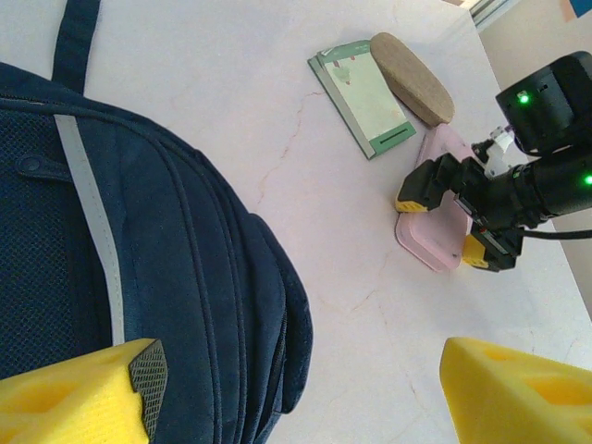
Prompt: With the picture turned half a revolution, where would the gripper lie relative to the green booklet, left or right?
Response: Right

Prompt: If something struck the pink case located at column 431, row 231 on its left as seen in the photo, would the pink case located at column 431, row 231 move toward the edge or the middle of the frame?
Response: The edge

